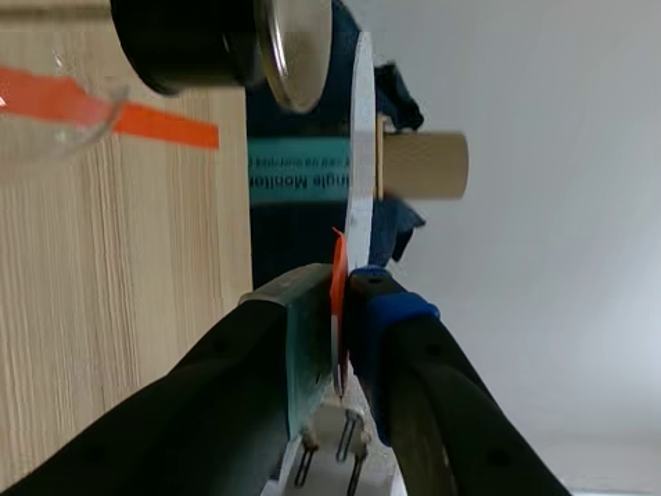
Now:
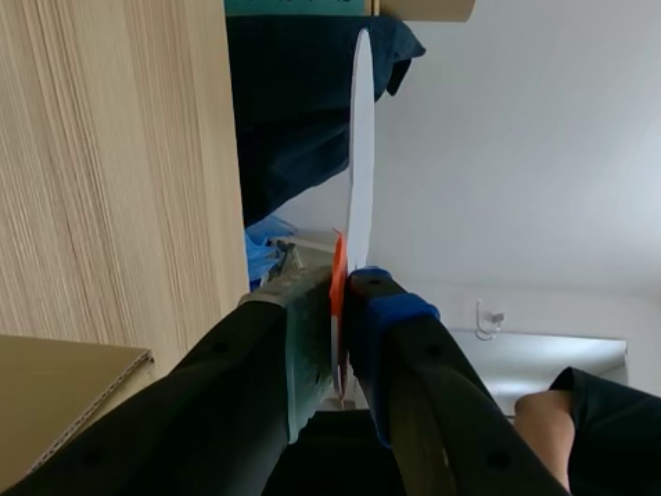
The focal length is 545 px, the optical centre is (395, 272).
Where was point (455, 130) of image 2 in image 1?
[458, 286]
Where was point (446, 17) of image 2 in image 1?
[443, 195]
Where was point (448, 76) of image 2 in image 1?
[449, 238]
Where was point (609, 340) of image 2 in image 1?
[634, 495]
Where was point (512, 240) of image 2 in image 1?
[521, 390]
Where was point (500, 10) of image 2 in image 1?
[493, 180]
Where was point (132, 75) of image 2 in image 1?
[169, 261]
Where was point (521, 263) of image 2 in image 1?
[533, 414]
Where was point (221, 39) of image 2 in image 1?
[245, 223]
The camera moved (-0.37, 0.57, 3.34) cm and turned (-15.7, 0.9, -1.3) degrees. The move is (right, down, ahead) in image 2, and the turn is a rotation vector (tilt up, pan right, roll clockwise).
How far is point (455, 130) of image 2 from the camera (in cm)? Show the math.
In image 1: (458, 286)
Lens distortion: small
Corrected for the turn = (458, 286) rotated by (15.7, -0.9, 1.3) degrees = (452, 135)
Parallax in y = 135 − 130 = 5 px, too small to triangulate
Estimated depth ≈ 151.2 cm
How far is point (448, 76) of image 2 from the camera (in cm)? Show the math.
In image 1: (449, 238)
Lens distortion: small
Corrected for the turn = (449, 238) rotated by (15.7, -0.9, 1.3) degrees = (446, 83)
Parallax in y = 83 − 76 = 7 px, too small to triangulate
Estimated depth ≈ 131.2 cm
